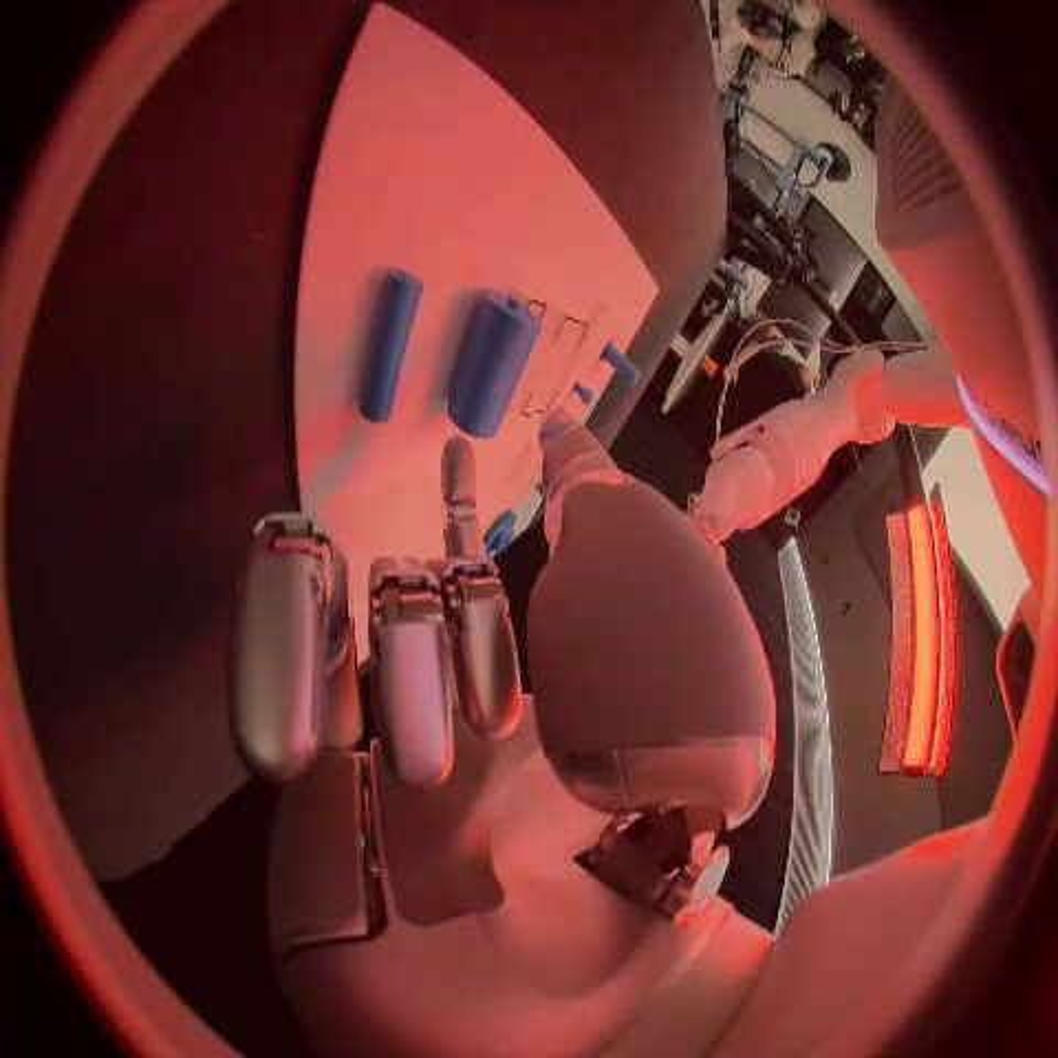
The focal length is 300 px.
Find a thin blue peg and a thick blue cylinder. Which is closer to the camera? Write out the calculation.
Thin blue peg: at (391, 347), depth ≈ 9.9 cm
Thick blue cylinder: at (490, 364), depth ≈ 13.9 cm
Depths: 9.9 < 13.9
Closer to the camera: thin blue peg
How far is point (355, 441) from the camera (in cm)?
13.0
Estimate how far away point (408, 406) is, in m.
0.145
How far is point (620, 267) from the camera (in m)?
0.216
